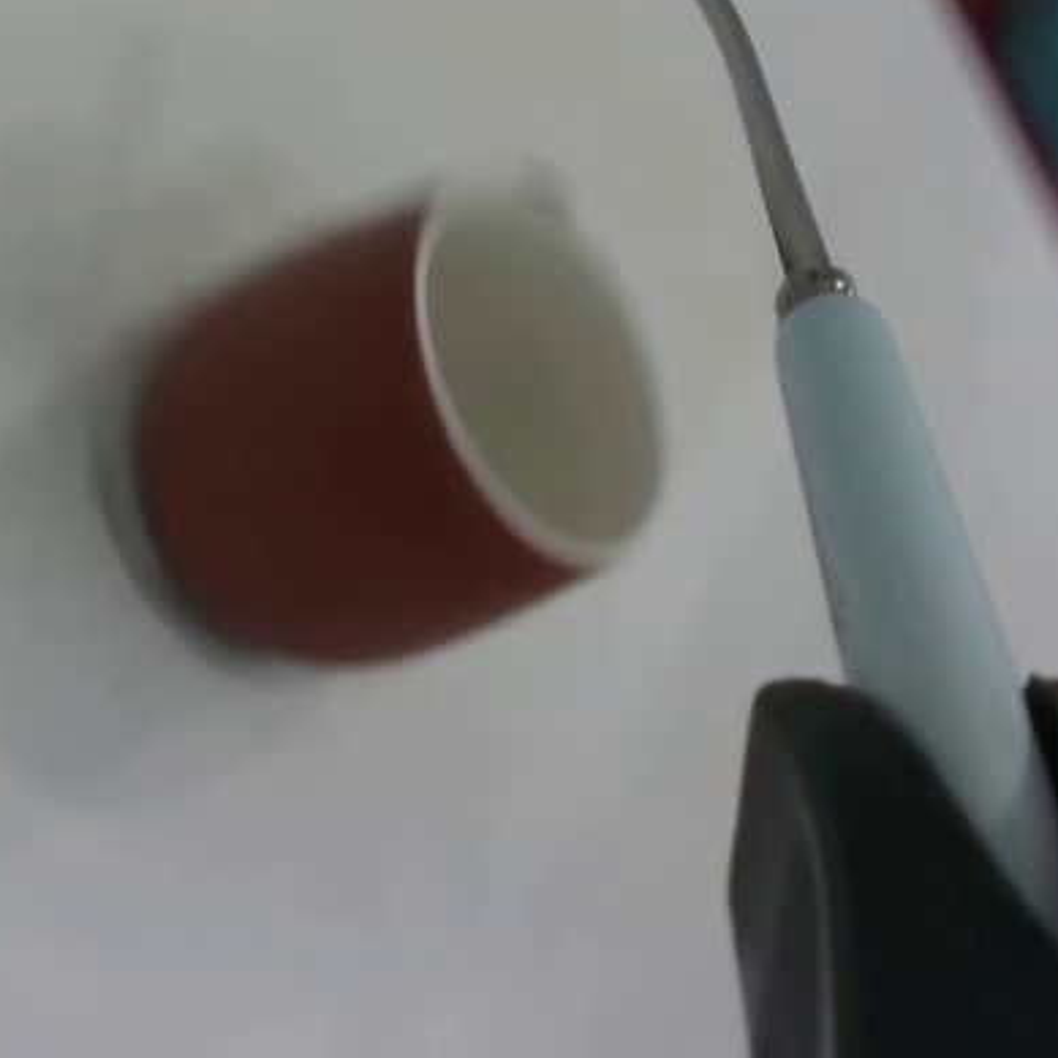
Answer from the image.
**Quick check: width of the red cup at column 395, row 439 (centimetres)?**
Best guess: 12 centimetres.

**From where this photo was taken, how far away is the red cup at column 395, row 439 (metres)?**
About 0.32 metres from the camera.

